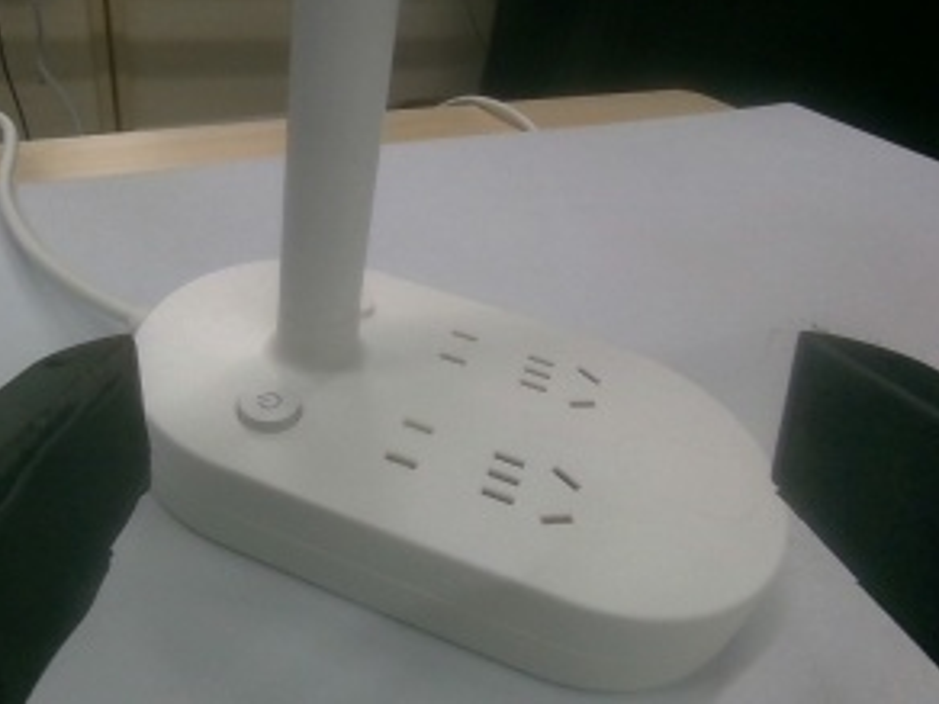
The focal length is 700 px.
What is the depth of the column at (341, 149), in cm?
15.6
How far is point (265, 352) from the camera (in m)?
0.194
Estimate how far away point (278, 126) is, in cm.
45.6
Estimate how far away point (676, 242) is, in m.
0.352
